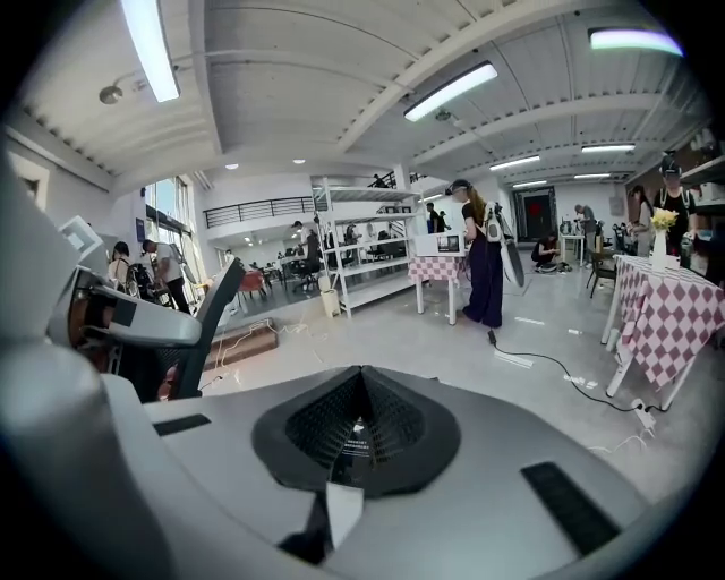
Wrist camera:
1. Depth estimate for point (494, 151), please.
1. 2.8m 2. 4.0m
1
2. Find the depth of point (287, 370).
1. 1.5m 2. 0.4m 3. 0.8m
1
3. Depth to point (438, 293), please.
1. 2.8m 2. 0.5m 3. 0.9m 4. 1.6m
1
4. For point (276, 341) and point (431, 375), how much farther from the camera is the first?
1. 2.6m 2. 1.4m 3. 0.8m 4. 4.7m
3
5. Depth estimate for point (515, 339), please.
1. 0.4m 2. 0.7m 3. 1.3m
3
